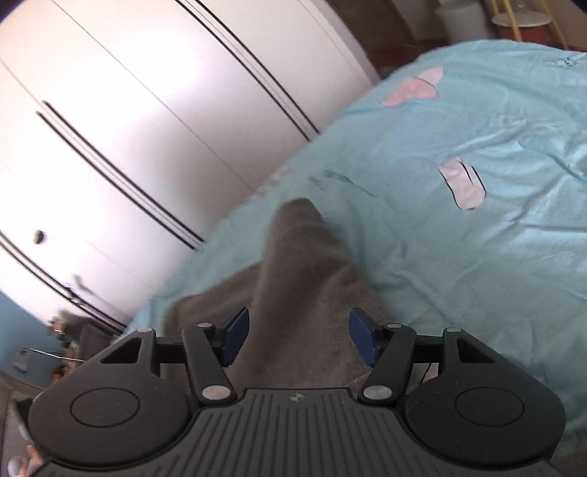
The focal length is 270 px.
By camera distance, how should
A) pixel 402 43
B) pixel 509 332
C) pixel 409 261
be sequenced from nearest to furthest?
pixel 509 332
pixel 409 261
pixel 402 43

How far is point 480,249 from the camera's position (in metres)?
0.211

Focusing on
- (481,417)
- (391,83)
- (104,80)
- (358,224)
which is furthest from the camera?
(104,80)

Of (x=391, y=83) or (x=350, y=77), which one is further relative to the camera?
(x=350, y=77)

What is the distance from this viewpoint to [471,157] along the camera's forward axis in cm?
26.7

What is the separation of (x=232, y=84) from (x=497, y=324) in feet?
4.375

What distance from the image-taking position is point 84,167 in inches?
40.47

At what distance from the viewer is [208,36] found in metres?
0.922

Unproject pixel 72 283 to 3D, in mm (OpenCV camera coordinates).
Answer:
(-1403, 197, 1256)

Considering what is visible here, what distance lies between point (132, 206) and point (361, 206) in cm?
130.2

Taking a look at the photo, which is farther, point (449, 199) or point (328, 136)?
point (328, 136)

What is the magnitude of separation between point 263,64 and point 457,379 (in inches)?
54.62

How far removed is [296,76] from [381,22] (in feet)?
5.628

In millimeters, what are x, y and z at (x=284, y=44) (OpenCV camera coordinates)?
(-74, -993, 1038)

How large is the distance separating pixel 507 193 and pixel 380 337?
23.5 cm

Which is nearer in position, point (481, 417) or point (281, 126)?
point (481, 417)

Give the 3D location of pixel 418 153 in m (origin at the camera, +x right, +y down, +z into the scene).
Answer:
(0.162, -0.134, 0.331)

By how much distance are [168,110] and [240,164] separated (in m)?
0.466

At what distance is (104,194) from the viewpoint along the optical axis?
113.4 centimetres

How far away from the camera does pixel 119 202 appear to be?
1.186m

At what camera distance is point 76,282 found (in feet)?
4.151

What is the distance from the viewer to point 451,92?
13.70 inches

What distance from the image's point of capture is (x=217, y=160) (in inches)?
49.89
